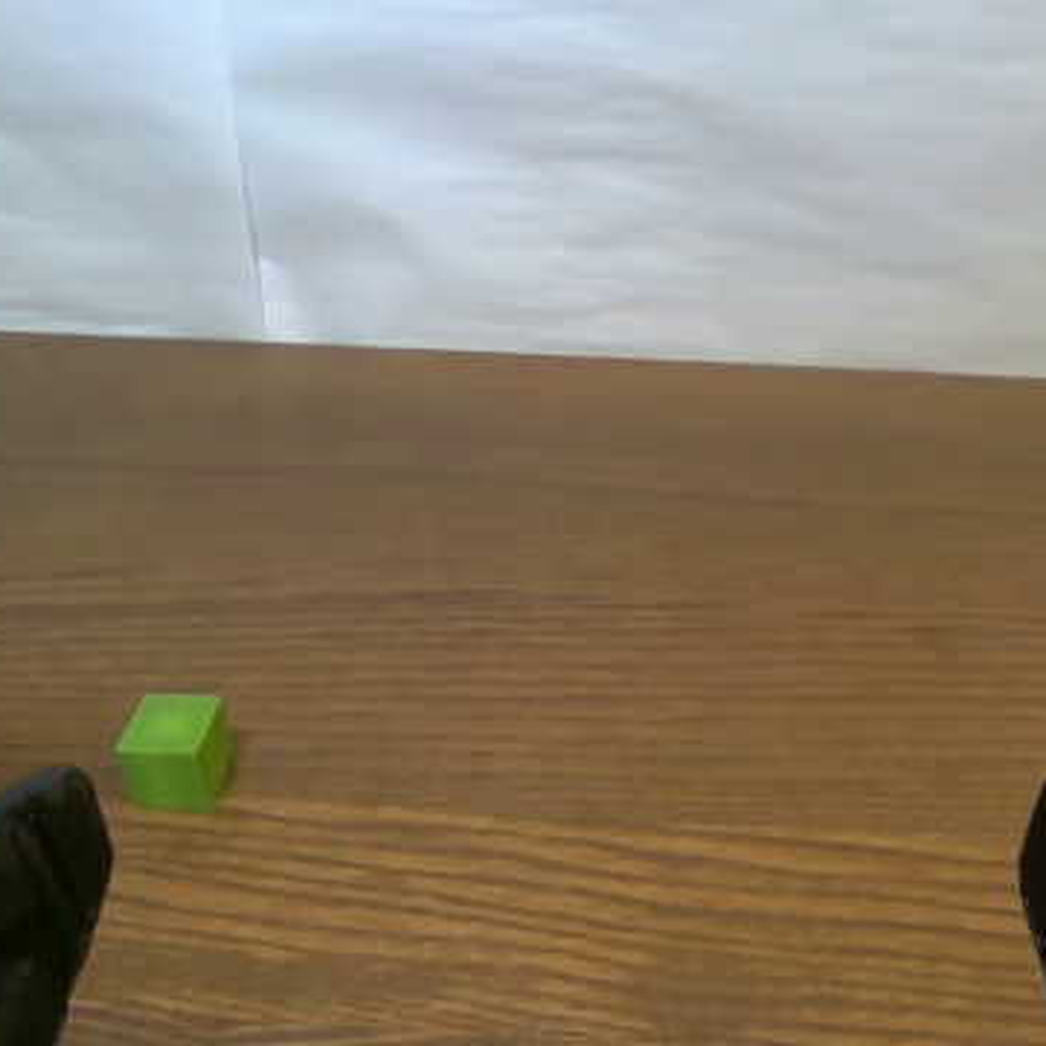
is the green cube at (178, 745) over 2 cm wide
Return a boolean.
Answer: true
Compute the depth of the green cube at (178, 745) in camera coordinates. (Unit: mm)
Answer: 298 mm
